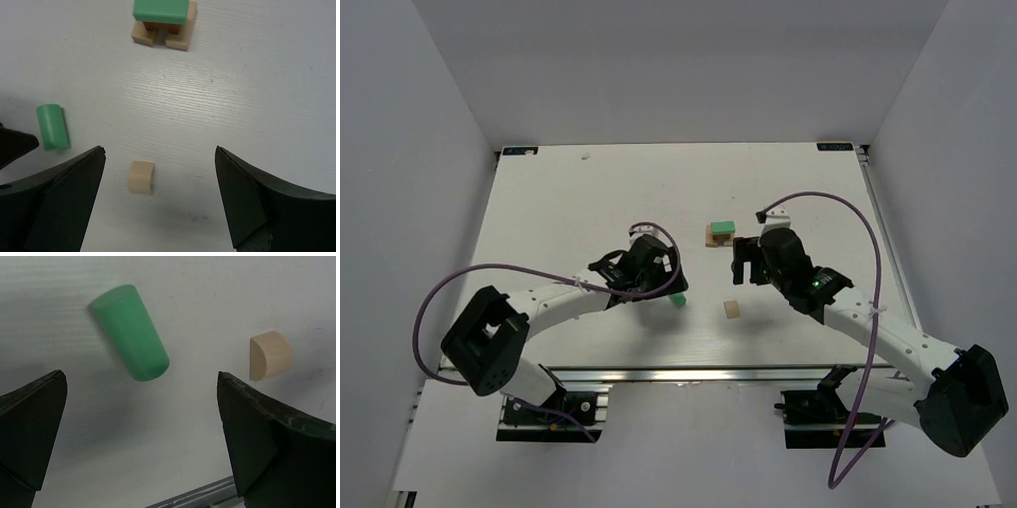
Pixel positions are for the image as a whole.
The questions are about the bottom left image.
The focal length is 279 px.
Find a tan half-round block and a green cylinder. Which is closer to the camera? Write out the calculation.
Tan half-round block: pixel (271, 355), depth ≈ 24.2 cm
Green cylinder: pixel (129, 341), depth ≈ 17.5 cm
Comparison: 17.5 < 24.2
Answer: green cylinder
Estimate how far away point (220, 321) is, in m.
0.231
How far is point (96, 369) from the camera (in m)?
0.198
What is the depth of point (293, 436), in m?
0.068
